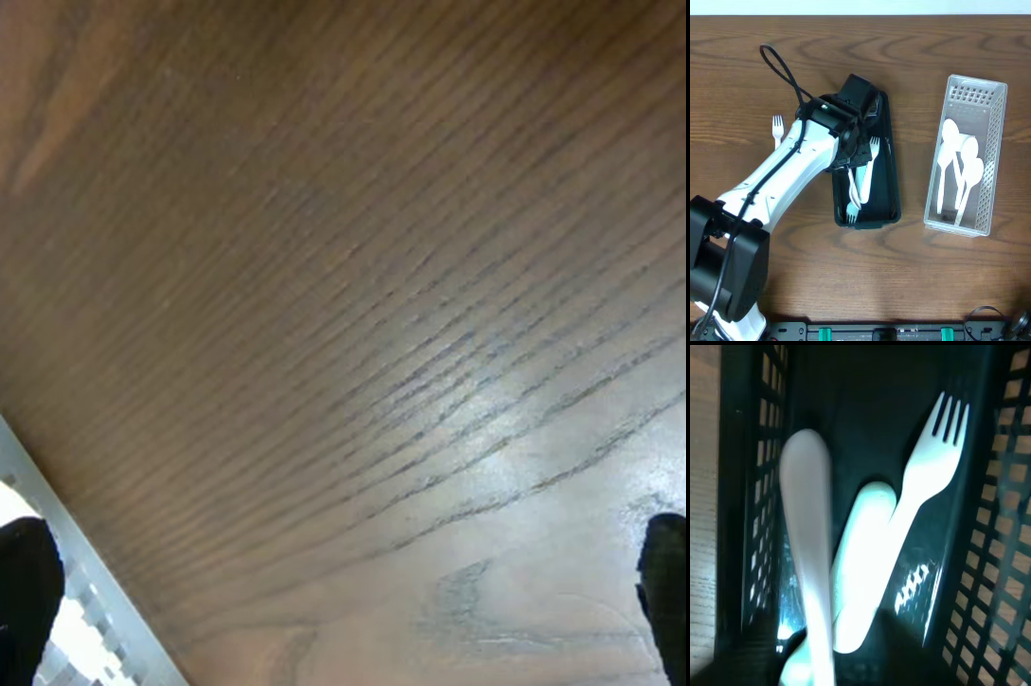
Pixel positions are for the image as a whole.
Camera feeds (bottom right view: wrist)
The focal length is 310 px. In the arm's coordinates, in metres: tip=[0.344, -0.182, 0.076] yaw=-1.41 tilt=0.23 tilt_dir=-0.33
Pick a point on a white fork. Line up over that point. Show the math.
White fork: pixel (925, 483)
Where the gripper would land: (802, 539)
Offset right in the image ~ 0.064 m
Offset up in the image ~ 0.033 m
Image right, in the arm's axes = (cos(yaw), sin(yaw)) = (cos(-1.41), sin(-1.41)) = (0.160, -0.987)
Image up, in the arm's axes = (-sin(yaw), cos(yaw)) = (0.987, 0.160)
Move = offset right * image right + offset up * image up = 0.064 * (0.160, -0.987) + 0.033 * (0.987, 0.160) = (0.043, -0.058) m
New position = tip + move = (0.344, -0.182) + (0.043, -0.058) = (0.387, -0.240) m
Length of the move = sqrt(0.043**2 + (-0.058)**2) = 0.072 m
Lined up before moving (within 0.02 m)? 0.072 >= 0.02, so no
